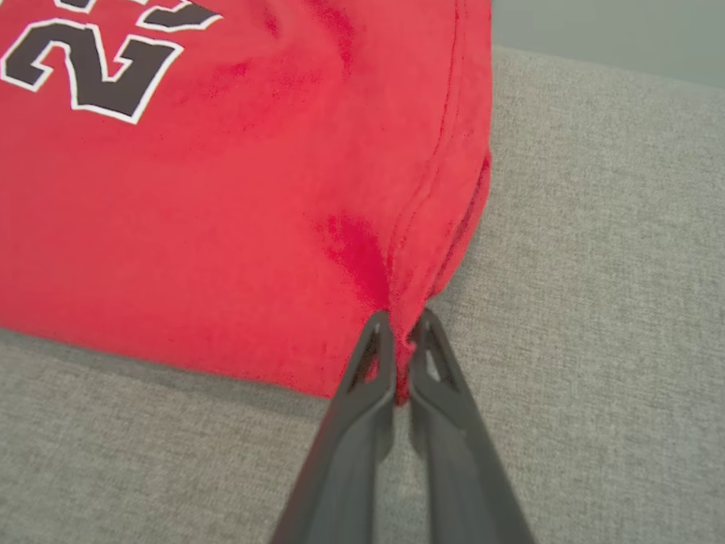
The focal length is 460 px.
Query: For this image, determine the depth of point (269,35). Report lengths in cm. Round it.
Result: Looks like 19 centimeters.
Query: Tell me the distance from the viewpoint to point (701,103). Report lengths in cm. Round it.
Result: 22 centimeters, roughly.
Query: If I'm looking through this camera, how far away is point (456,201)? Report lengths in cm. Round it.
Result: I'd estimate 14 centimeters.
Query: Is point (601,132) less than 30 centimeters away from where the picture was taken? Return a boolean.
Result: True
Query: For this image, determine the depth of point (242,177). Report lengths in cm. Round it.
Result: Roughly 17 centimeters.
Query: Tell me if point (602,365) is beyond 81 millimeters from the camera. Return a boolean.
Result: True
